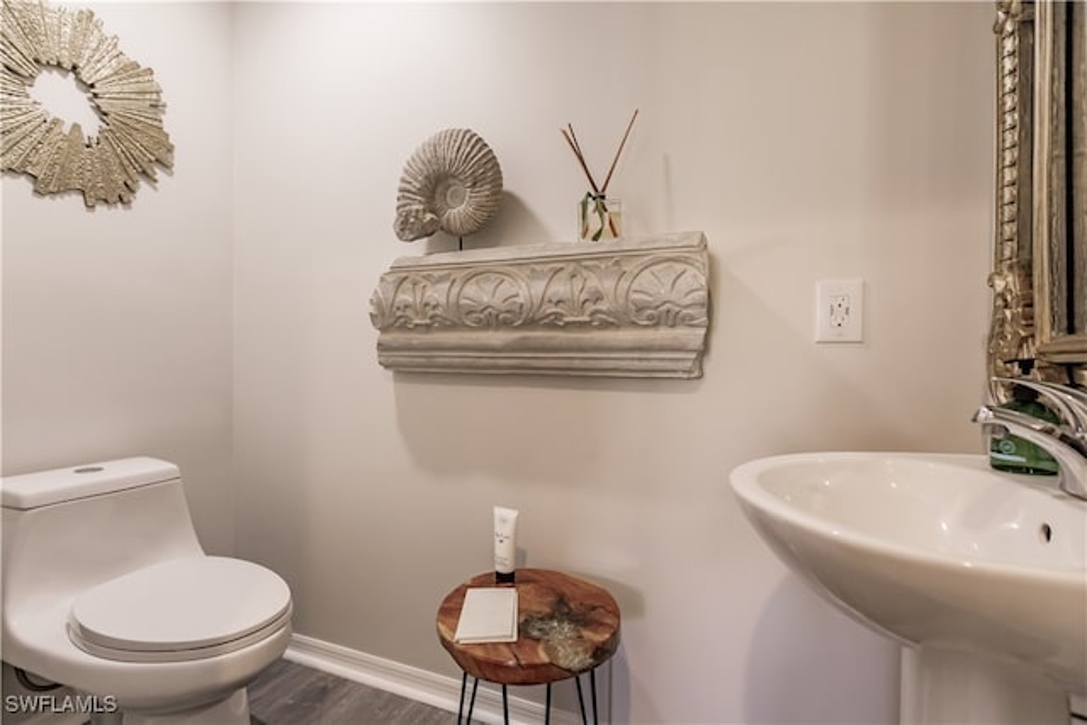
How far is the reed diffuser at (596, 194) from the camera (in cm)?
123.8
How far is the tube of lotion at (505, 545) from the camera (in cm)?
121.4
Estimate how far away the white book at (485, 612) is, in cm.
103.8
